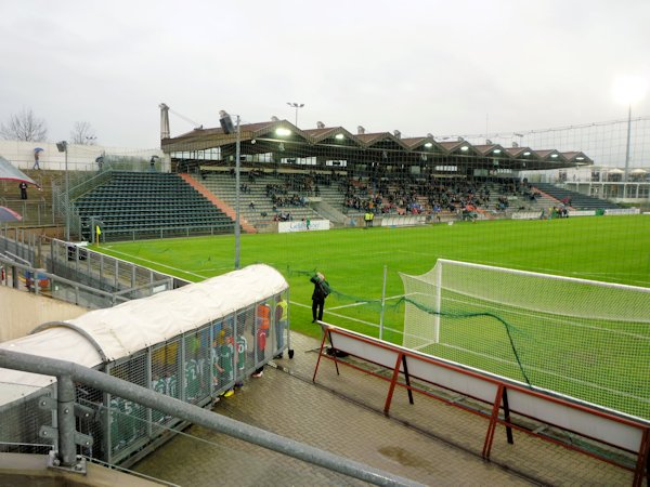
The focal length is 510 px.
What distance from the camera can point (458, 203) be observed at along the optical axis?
65.1 meters

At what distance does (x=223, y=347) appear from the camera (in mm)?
8828

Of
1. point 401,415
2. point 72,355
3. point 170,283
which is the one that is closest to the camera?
point 72,355

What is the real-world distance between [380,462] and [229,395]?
3321 millimetres

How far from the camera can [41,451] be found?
4.07 meters

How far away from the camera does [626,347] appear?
11.7m

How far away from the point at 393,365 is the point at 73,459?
7.64 m

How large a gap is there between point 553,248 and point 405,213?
2572cm

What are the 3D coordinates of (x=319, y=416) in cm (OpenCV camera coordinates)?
(-10, 298, 874)

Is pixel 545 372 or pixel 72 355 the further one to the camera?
pixel 545 372

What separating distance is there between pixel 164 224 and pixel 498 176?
176ft

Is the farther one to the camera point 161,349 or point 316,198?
point 316,198

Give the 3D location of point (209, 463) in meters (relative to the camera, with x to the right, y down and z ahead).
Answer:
(-1.57, 3.01, 6.91)

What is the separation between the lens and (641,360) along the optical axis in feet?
36.5

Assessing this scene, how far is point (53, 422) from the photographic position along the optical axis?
3842mm

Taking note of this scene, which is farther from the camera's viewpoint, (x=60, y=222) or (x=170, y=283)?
(x=60, y=222)

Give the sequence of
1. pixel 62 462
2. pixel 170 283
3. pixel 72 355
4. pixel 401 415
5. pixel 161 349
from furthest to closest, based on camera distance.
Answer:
pixel 170 283 → pixel 401 415 → pixel 161 349 → pixel 72 355 → pixel 62 462

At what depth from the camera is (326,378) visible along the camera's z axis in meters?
10.5

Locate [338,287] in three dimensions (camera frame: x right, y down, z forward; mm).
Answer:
(538, 1744, 20141)

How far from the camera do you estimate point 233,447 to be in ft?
24.8

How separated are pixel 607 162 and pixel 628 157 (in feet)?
4.72

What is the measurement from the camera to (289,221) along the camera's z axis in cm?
4653

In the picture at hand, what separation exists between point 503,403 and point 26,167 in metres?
52.4
